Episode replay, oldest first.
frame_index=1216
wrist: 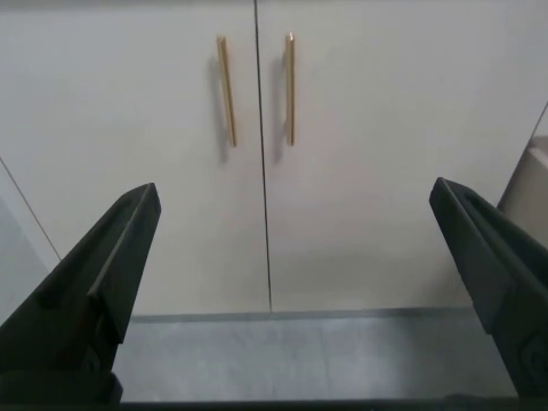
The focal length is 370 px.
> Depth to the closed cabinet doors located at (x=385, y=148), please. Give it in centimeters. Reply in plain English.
58 centimeters.
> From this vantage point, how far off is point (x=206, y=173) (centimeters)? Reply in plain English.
Approximately 60 centimeters.
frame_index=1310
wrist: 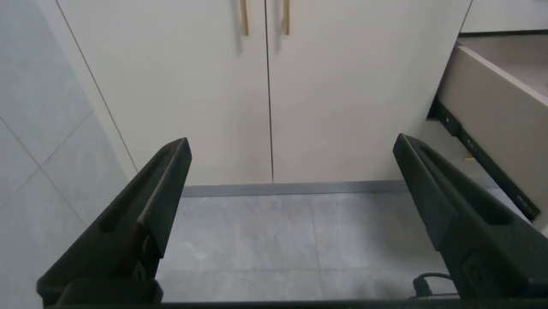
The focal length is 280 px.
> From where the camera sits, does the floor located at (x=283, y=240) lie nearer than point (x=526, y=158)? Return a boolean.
False
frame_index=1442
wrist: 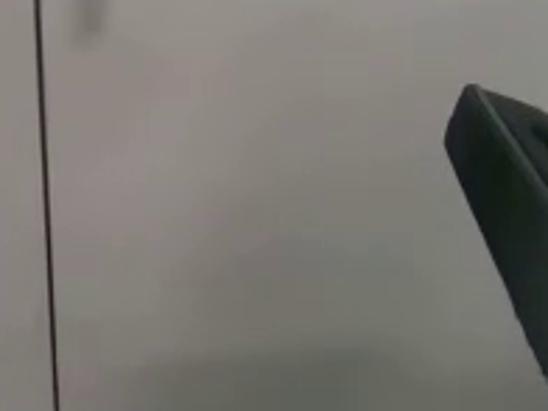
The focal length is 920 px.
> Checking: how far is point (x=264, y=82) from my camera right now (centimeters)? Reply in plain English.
I'd say 41 centimeters.
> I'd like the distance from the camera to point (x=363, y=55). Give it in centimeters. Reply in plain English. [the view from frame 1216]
It's 48 centimeters away.
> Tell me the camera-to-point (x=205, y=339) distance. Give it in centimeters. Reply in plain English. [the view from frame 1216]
Depth: 95 centimeters.
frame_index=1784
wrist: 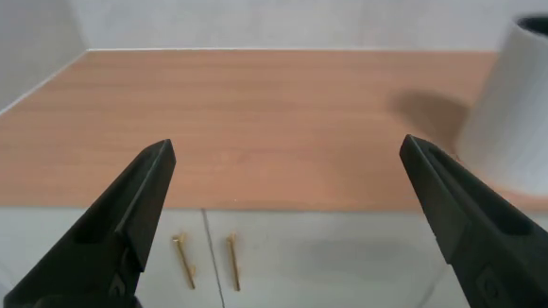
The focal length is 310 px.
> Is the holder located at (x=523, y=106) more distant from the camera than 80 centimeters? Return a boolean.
False
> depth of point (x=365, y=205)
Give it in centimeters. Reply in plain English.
The depth is 42 centimeters.
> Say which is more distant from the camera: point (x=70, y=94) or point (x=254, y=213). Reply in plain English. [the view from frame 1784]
I think point (x=70, y=94).
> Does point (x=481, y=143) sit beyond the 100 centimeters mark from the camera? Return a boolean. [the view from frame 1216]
False
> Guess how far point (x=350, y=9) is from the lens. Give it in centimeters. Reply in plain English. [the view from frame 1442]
That's 40 centimeters.
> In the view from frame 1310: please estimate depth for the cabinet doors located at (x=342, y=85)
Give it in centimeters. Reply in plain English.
68 centimeters.
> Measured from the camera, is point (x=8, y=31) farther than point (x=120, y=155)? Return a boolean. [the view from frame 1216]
False
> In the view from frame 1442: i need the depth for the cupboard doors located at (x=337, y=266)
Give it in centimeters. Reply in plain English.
I'd say 52 centimeters.
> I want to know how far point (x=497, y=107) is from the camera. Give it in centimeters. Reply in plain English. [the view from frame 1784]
Looks like 41 centimeters.
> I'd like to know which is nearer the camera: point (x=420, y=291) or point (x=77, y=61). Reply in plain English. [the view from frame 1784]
Point (x=420, y=291), it seems.
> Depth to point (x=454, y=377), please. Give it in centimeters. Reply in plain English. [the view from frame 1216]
Roughly 85 centimeters from the viewpoint.
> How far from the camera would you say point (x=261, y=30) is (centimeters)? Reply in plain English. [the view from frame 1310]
59 centimeters from the camera.
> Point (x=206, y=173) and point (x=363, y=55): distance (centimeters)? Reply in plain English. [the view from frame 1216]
30 centimeters
